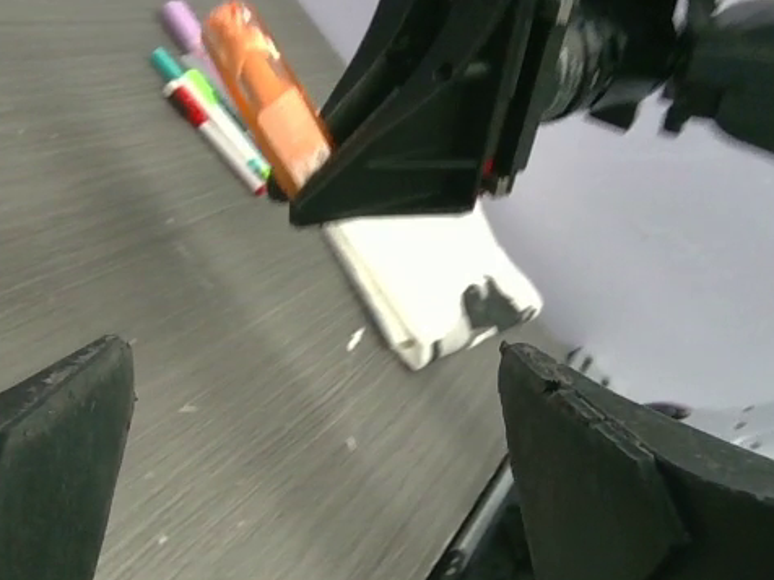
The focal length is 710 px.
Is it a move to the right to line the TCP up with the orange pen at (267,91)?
No.
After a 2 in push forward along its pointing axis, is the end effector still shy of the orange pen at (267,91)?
Yes.
